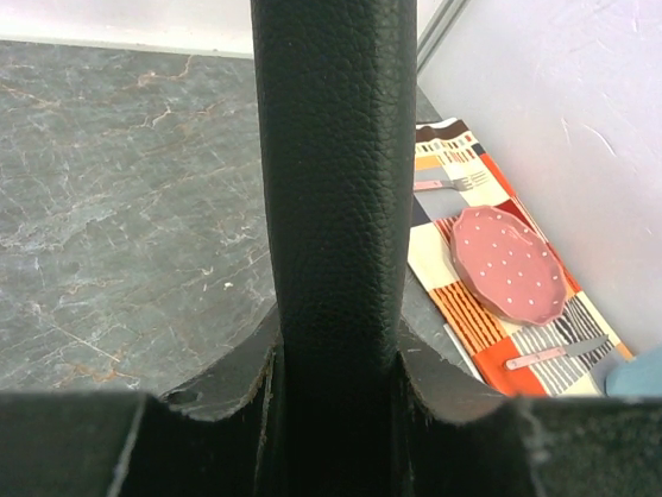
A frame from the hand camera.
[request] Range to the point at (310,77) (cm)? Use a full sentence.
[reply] The point at (310,77) appears at a camera distance of 8 cm.
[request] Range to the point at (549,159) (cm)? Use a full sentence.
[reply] The point at (549,159) appears at a camera distance of 74 cm.
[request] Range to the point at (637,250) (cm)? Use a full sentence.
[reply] The point at (637,250) appears at a camera distance of 66 cm.
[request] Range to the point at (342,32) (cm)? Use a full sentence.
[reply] The point at (342,32) appears at a camera distance of 8 cm.
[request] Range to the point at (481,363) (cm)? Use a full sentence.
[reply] The point at (481,363) appears at a camera distance of 54 cm.
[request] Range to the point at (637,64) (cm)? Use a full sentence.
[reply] The point at (637,64) appears at a camera distance of 62 cm.
